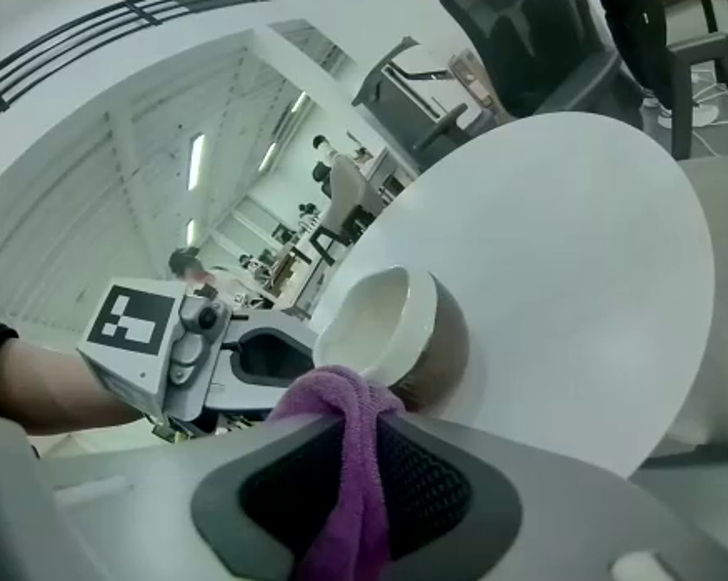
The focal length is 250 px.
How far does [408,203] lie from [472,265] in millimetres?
237

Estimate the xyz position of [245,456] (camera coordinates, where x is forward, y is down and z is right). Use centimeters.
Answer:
(6.5, 5.1, -3.6)

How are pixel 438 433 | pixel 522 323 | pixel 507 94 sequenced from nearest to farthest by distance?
pixel 438 433, pixel 522 323, pixel 507 94

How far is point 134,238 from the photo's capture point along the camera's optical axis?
3.133m

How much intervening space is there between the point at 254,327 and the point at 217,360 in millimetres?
41

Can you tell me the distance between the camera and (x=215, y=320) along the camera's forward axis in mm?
184

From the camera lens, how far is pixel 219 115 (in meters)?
3.007

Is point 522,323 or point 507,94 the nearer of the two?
point 522,323

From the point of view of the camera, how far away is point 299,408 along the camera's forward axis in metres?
0.109

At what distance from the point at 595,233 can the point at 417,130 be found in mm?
2174

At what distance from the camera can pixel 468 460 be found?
66 mm

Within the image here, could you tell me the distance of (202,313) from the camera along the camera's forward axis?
0.174 meters

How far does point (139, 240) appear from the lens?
3.292 meters

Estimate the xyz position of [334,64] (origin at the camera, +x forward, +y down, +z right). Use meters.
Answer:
(3.916, -4.426, -0.599)

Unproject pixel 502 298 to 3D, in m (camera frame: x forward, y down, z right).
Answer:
(0.175, 0.006, 0.104)

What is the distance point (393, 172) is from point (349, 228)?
6.641 feet

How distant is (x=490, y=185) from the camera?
260 millimetres

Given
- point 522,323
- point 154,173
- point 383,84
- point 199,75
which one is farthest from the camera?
point 154,173

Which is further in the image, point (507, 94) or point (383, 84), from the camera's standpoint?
point (383, 84)

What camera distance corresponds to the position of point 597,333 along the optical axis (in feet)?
0.350

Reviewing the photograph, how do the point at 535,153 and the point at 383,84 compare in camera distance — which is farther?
the point at 383,84

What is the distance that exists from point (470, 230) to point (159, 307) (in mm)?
289

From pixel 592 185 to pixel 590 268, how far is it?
80 mm
